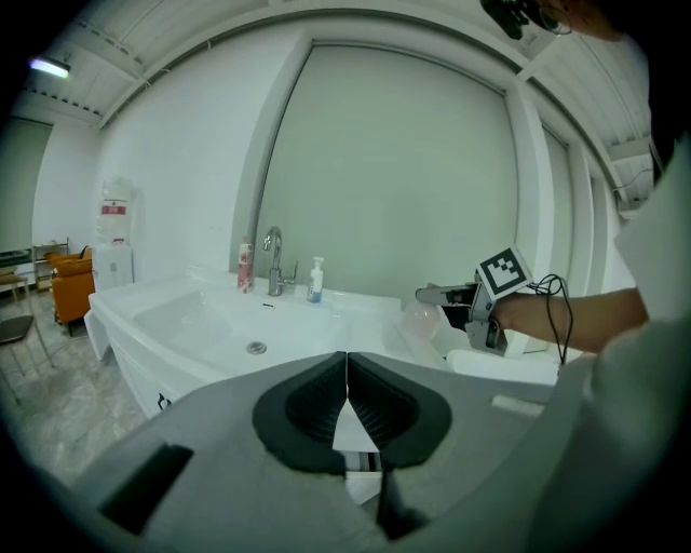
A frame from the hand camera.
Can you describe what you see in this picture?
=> A white sink with a faucet and bottles along its back edge stands near a large pale window covering, while a person's arm at the right works a gripper with a black-and-white marker, and an orange chair and water dispenser are at the left.
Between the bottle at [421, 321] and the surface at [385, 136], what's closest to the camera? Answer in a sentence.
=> The bottle at [421, 321] is nearer the lens.
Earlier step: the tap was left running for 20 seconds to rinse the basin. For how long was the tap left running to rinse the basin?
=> The tap was left running for 20 seconds.
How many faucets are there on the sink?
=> There is one faucet on the sink.
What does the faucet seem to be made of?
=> Shiny metal, probably chrome-plated
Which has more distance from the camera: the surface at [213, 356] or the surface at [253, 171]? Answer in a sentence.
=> It would be the surface at [253, 171].
